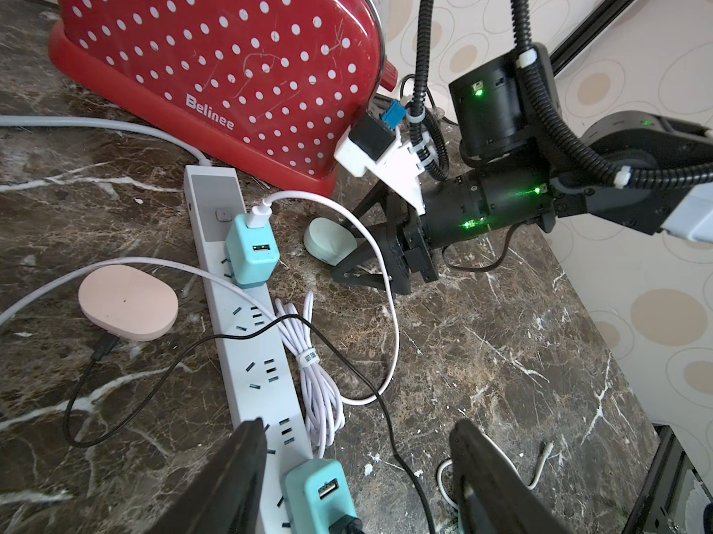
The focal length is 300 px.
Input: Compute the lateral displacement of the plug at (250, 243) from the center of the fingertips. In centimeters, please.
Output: 7.5 cm left
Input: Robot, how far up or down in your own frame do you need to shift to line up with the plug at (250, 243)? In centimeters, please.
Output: 0.5 cm up
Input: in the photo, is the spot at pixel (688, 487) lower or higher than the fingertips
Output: lower
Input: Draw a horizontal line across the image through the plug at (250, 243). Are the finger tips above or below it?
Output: below
